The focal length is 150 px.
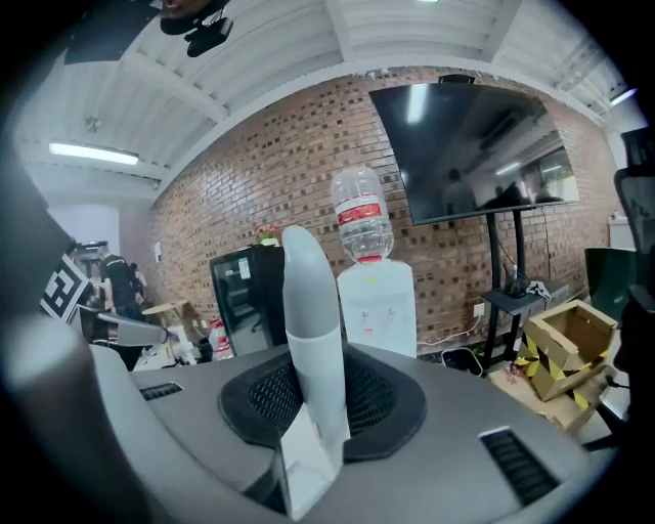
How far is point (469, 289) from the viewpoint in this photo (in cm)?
84.0

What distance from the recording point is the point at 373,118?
0.891 metres

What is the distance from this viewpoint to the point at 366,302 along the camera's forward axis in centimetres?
61.6

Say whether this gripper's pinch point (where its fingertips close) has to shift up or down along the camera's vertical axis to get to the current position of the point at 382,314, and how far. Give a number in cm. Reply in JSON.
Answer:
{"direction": "down", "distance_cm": 17.8}

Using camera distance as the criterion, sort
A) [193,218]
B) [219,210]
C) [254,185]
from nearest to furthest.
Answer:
[254,185], [219,210], [193,218]

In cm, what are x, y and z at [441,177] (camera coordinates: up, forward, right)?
(34.2, 51.1, 47.9)

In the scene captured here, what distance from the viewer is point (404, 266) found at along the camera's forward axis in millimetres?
595

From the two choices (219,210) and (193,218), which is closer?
(219,210)

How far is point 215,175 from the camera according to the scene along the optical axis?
131.8cm

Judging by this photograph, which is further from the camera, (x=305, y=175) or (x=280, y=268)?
(x=305, y=175)

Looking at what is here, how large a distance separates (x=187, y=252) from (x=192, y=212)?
1.623 feet

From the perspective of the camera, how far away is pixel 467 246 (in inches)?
32.42

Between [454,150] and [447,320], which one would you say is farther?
[447,320]

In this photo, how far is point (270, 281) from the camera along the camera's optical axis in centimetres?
83.1

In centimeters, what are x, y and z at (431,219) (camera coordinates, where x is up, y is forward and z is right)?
(16.3, 54.9, 42.7)

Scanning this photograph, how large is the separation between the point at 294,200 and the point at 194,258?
4.671ft

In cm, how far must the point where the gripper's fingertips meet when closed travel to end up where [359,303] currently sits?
55.5

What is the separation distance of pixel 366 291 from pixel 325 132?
3.887ft

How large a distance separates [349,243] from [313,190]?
0.585m

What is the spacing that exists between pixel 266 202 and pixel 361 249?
0.918m

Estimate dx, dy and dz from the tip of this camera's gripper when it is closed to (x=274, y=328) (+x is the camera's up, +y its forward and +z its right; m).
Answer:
(-0.322, 0.676, -0.276)

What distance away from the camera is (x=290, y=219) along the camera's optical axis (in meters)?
1.129

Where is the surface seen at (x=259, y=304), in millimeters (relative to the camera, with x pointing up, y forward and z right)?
(-233, 749, -348)

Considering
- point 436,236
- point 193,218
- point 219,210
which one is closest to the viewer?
point 436,236

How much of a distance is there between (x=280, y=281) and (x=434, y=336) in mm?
1153

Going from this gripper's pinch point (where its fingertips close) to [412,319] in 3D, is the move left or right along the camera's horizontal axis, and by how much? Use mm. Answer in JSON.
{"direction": "right", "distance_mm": 370}

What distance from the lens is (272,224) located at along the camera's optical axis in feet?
3.846
